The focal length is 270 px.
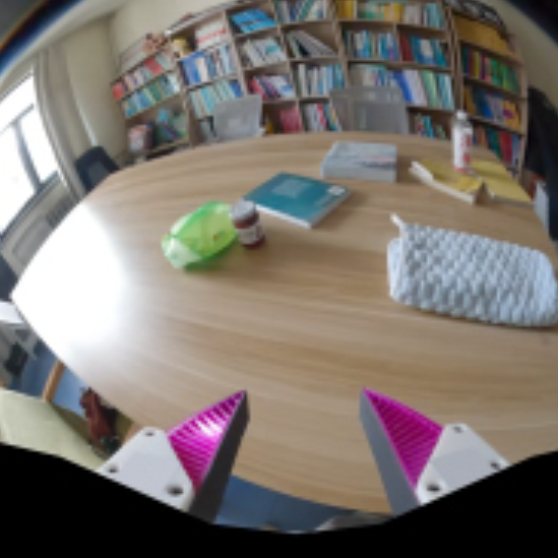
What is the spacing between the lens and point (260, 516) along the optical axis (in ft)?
2.772

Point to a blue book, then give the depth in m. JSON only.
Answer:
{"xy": [297, 199], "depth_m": 0.645}

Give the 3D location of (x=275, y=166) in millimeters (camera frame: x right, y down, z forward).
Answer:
(-15, -393, 871)

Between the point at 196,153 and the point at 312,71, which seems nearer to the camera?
the point at 196,153

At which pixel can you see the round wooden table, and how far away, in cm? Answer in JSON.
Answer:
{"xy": [291, 333], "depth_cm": 41.4}

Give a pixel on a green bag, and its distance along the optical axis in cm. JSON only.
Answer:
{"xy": [202, 236], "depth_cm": 55.6}

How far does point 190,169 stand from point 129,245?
0.512 metres

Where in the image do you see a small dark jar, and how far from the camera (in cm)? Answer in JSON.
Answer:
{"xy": [248, 227], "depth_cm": 52.8}

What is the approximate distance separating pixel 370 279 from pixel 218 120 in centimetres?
216.1

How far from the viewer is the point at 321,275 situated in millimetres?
482

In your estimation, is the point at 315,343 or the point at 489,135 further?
the point at 489,135

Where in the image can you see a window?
[10,160]

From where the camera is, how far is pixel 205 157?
1156 millimetres

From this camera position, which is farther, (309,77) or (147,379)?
(309,77)

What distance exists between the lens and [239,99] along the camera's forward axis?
181.6 cm

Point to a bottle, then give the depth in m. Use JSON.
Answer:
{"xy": [461, 144], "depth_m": 0.552}

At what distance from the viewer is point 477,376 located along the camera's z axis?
0.285 meters

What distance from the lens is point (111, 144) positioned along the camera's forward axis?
222.8 centimetres

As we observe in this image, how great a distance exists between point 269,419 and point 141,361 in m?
0.272

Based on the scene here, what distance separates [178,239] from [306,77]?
1822mm

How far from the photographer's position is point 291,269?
0.509 m

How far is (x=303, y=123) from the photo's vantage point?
6.210ft

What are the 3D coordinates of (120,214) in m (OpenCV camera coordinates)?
(-0.679, -0.279, 0.967)
